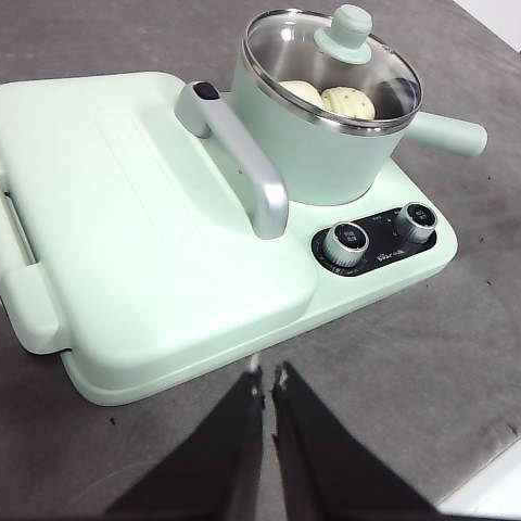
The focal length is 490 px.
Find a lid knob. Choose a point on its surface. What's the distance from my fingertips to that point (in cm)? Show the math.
Where the fingertips would meet: at (273, 379), depth ≈ 12.3 cm
Lid knob: at (342, 40), depth ≈ 38.0 cm
Ahead = object depth − fingertip depth = 38.0 − 12.3 = 25.7 cm
Right of the fingertips ≈ 5.5 cm
Down from the fingertips ≈ -19.9 cm
Total distance = √(ahead² + right² + down²) = √(25.7² + 5.5² + (-19.9)²) = 33.0 cm
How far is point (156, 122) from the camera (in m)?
0.387
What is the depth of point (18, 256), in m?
0.303
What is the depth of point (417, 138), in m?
0.452
